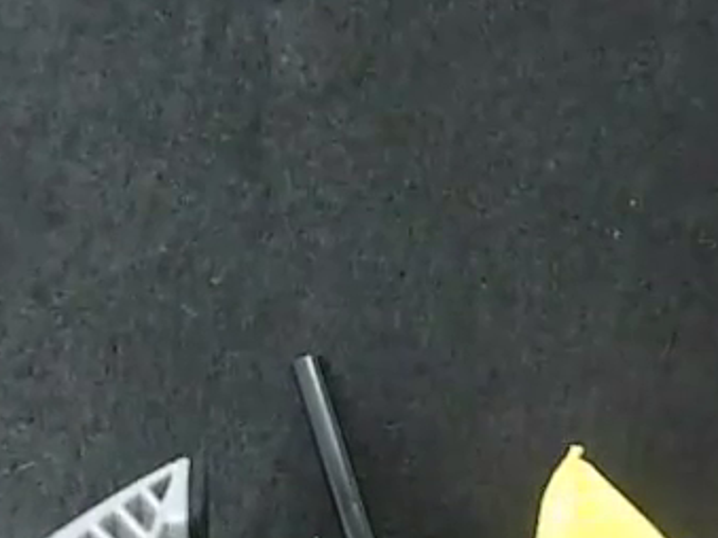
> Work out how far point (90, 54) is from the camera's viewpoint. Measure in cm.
17.8 cm
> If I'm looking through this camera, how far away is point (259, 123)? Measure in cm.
17.8 cm
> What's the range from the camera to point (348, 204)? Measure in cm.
17.6 cm
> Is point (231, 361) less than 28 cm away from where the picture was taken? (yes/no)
yes
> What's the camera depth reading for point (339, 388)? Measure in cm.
16.8 cm
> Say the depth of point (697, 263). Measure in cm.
18.1 cm
